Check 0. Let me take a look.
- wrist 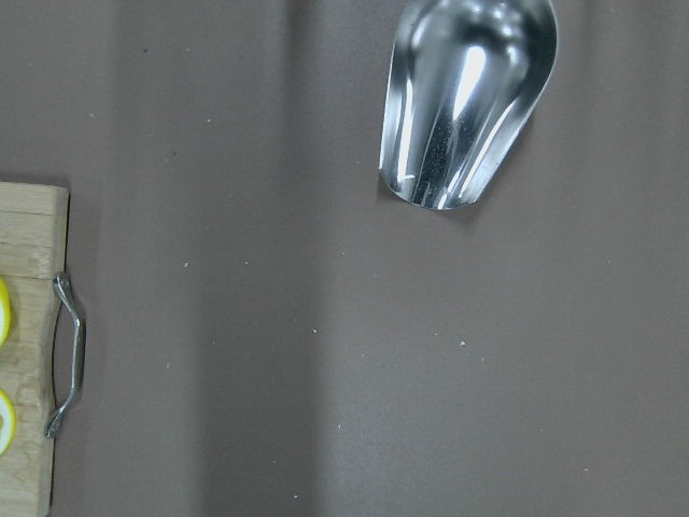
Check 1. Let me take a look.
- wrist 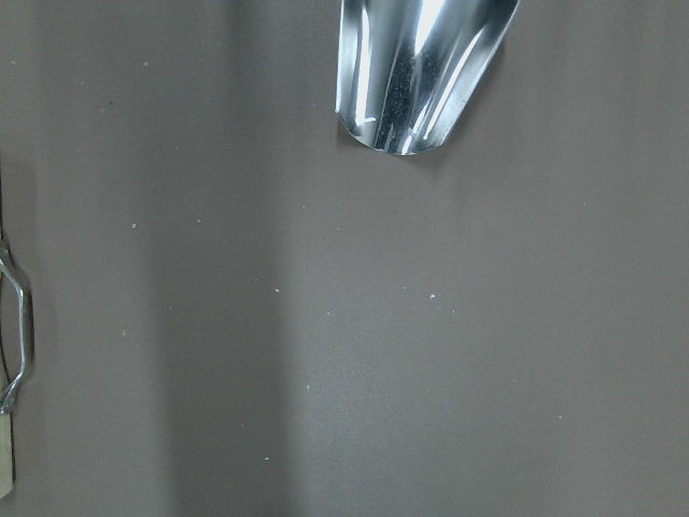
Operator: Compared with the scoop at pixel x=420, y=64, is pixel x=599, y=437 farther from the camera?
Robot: Yes.
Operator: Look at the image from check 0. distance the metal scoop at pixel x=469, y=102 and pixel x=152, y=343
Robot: Approx. 27.3 cm.
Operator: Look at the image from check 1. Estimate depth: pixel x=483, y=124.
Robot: Approx. 31.4 cm.
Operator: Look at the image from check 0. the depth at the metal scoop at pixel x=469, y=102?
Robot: Approx. 31.5 cm.
